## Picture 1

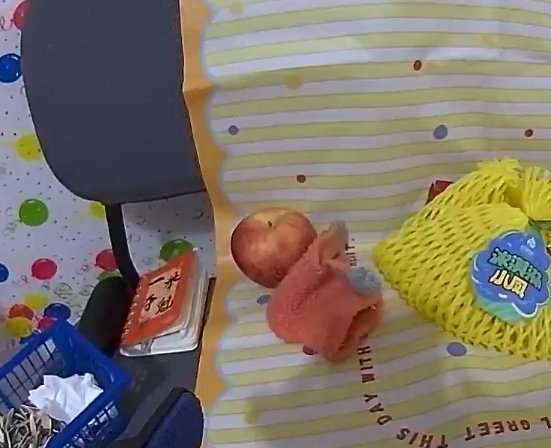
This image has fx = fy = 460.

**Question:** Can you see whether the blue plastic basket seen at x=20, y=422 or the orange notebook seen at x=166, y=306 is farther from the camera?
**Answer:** The orange notebook.

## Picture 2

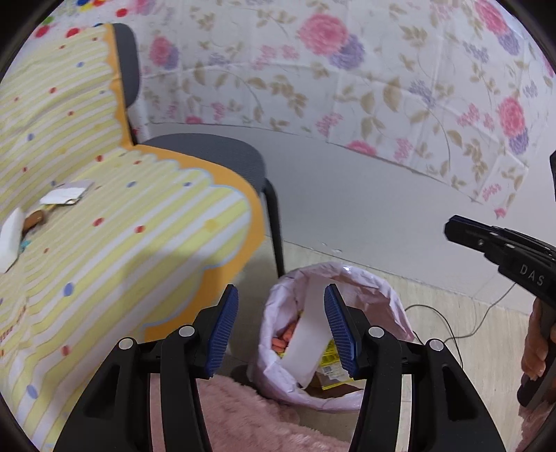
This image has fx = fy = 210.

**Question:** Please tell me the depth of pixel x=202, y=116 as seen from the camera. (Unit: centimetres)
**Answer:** Around 54.3 centimetres.

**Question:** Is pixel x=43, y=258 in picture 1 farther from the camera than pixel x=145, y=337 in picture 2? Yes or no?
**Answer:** Yes.

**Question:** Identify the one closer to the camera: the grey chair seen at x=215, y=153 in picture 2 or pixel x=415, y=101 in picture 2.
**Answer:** The grey chair seen at x=215, y=153 in picture 2.

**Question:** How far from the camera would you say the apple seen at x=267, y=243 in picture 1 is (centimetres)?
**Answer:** Around 41.0 centimetres.

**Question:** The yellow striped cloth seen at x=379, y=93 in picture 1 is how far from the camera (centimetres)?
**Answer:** Around 39.6 centimetres.

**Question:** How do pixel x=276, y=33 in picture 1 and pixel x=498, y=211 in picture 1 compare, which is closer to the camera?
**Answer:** Pixel x=498, y=211 in picture 1.

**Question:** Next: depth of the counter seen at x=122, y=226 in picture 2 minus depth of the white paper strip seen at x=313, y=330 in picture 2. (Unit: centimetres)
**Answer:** Around -17.8 centimetres.

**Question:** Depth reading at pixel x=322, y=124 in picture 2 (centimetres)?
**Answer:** Around 45.8 centimetres.

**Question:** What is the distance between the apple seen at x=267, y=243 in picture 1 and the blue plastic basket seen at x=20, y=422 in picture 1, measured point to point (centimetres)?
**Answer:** Around 26.7 centimetres.

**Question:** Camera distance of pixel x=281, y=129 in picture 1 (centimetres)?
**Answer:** Around 42.4 centimetres.

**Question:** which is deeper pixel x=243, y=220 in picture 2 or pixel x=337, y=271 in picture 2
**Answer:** Pixel x=337, y=271 in picture 2.

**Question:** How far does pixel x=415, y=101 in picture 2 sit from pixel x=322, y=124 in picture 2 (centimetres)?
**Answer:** Around 23.5 centimetres.

